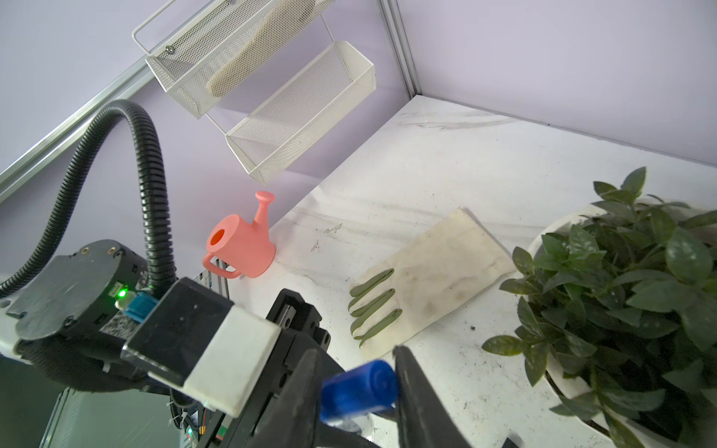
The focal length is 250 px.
Input: If the gripper traveled in a straight line from the camera to each object, which trip would be longer, the blue cap at (359, 394) or the cream glove?
Output: the cream glove
Input: Which of the blue cap at (359, 394) or the cream glove could the wrist camera touch with a longer straight move?
Output: the cream glove
